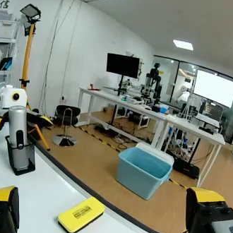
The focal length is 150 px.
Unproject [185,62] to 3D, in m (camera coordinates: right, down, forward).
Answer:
(2.707, -2.094, 5.045)

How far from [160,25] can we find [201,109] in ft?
8.542

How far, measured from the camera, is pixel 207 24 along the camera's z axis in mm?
2231

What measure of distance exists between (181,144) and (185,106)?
0.750 meters

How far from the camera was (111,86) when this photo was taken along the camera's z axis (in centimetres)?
416.1

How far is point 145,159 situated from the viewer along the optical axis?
1654 millimetres

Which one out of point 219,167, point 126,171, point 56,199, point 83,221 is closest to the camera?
point 83,221

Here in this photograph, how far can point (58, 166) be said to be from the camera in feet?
1.439

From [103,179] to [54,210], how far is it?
53.06 inches

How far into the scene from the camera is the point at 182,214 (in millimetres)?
1184

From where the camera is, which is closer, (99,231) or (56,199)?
(99,231)

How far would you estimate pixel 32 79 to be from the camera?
2.283 metres

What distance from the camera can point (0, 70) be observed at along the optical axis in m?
1.410

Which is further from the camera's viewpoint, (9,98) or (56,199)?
(9,98)

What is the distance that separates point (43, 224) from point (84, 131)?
2.454m

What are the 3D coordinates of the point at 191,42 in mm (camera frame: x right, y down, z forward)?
(2246, -2198, 3638)

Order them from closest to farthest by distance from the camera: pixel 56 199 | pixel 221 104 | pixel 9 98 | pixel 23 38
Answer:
pixel 56 199 < pixel 9 98 < pixel 221 104 < pixel 23 38

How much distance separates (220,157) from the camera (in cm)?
281.9

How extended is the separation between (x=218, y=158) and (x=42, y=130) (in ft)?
12.116

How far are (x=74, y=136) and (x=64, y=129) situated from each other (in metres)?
0.202

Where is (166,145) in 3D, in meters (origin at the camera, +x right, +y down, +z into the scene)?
(0.884, 0.483, 2.453)

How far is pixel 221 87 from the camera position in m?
1.609

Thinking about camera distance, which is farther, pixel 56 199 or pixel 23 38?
pixel 23 38
